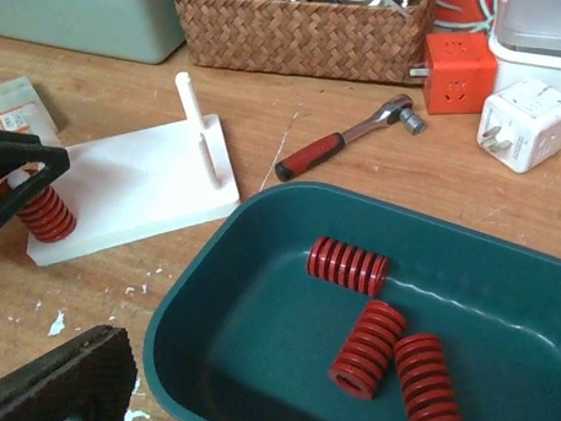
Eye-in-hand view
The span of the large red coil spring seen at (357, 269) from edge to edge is 28 mm.
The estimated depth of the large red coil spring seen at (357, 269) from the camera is 320 mm.
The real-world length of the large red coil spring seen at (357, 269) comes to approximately 53 mm.
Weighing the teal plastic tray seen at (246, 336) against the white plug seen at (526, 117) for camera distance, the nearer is the teal plastic tray.
